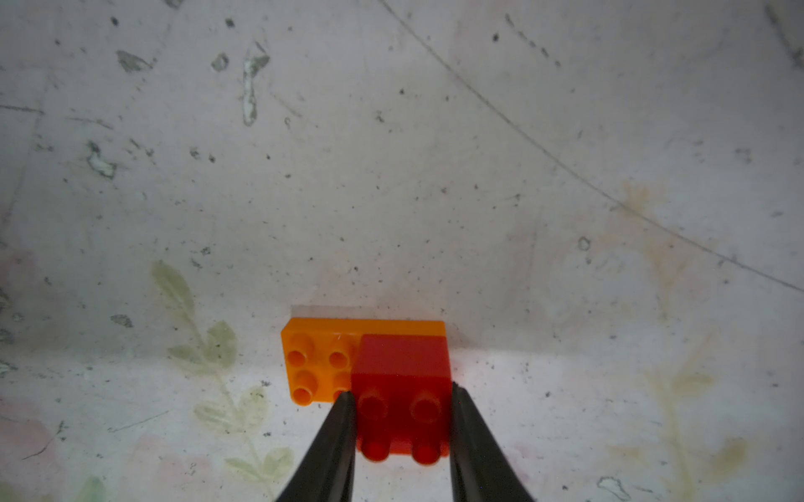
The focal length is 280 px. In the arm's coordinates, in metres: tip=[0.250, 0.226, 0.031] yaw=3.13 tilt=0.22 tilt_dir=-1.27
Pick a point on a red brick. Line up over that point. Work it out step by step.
Red brick: pixel (400, 365)
Where the gripper would land: (400, 405)
Offset right in the picture ≈ 0.001 m
Offset up in the picture ≈ 0.015 m
Picture right, in the arm's axes = (cos(yaw), sin(yaw)) = (cos(3.13), sin(3.13)) = (-1.000, 0.012)
Picture up, in the arm's axes = (-sin(yaw), cos(yaw)) = (-0.012, -1.000)
Move = offset right × picture right + offset up × picture up = 0.001 × (-1.000, 0.012) + 0.015 × (-0.012, -1.000) = (-0.001, -0.015) m
Goal = tip + move = (0.250, 0.226) + (-0.001, -0.015) = (0.249, 0.211) m
Distance to move = √((-0.001)² + (-0.015)²) = 0.015 m
Lined up to begin with (within 0.02 m)? 0.015 < 0.02, so yes
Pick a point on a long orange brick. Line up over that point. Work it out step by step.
Long orange brick: pixel (317, 360)
Where the gripper would land: (400, 405)
Offset right in the picture ≈ -0.032 m
Offset up in the picture ≈ 0.005 m
Picture right, in the arm's axes = (cos(yaw), sin(yaw)) = (cos(3.13), sin(3.13)) = (-1.000, 0.012)
Picture up, in the arm's axes = (-sin(yaw), cos(yaw)) = (-0.012, -1.000)
Move = offset right × picture right + offset up × picture up = -0.032 × (-1.000, 0.012) + 0.005 × (-0.012, -1.000) = (0.032, -0.005) m
Goal = tip + move = (0.250, 0.226) + (0.032, -0.005) = (0.282, 0.221) m
Distance to move = √(0.032² + (-0.005)²) = 0.032 m
Lined up to begin with (within 0.02 m)? 0.032 ≥ 0.02, so no
